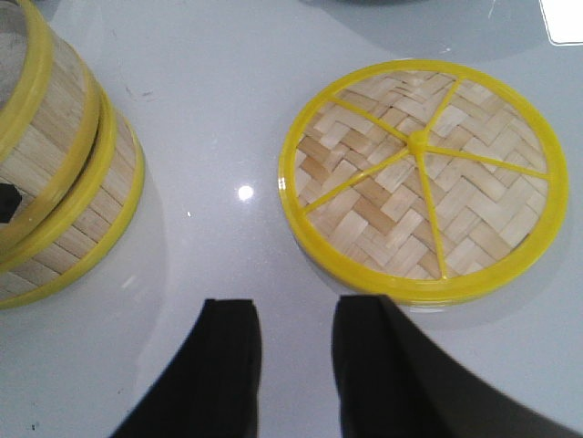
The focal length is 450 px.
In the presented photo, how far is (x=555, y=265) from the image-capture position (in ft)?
1.080

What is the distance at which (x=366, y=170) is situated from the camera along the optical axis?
0.344 m

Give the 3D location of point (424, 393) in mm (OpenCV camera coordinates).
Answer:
(20, 28, 68)

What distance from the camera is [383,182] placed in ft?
1.106

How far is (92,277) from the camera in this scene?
372mm

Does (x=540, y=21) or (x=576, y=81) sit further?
(x=540, y=21)

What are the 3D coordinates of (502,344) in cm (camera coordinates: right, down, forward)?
(14.6, 9.3, 30.9)

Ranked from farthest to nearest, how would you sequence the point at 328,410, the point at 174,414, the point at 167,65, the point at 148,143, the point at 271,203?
the point at 167,65 > the point at 148,143 > the point at 271,203 > the point at 328,410 > the point at 174,414

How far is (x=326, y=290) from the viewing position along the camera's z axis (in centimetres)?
34.2

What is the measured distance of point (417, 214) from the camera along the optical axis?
0.325 metres

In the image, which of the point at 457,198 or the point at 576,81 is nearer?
the point at 457,198

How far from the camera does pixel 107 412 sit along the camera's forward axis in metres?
0.322

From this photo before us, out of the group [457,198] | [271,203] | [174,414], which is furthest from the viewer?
[271,203]

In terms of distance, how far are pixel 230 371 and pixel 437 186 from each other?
28.3cm

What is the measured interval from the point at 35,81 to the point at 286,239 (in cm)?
20.6

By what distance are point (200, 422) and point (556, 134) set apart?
0.402m

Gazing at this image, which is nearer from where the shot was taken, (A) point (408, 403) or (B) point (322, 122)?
(A) point (408, 403)

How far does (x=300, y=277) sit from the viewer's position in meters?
0.350

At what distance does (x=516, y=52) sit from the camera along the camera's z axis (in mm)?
423

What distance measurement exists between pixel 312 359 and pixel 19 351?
0.229 m

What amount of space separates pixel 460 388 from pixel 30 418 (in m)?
0.358

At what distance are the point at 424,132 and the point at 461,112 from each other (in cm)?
4.2

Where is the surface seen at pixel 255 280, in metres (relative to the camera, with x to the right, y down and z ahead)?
(-0.026, 0.057, 0.353)
